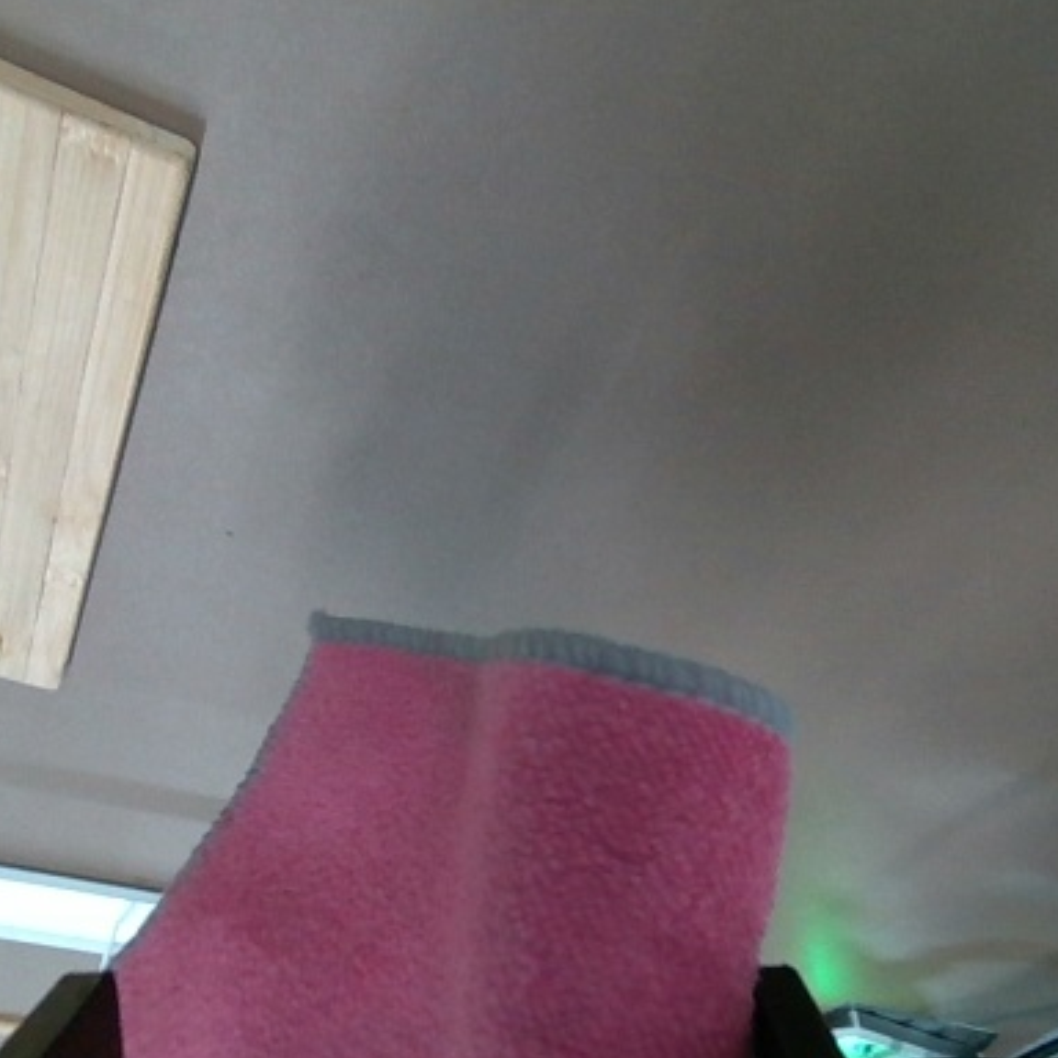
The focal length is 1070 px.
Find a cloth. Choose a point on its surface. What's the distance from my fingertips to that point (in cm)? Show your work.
Where the fingertips would meet: at (435, 982), depth ≈ 16.4 cm
Cloth: at (469, 976), depth ≈ 14.6 cm
Ahead = object depth - fingertip depth = 14.6 - 16.4 = -1.8 cm
Right of the fingertips ≈ 0.6 cm
Down from the fingertips ≈ -0.7 cm
Distance = √(ahead² + right² + down²) = √((-1.8)² + 0.6² + (-0.7)²) = 2.0 cm
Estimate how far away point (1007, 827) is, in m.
0.696
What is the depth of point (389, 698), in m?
0.183
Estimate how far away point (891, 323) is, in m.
0.414
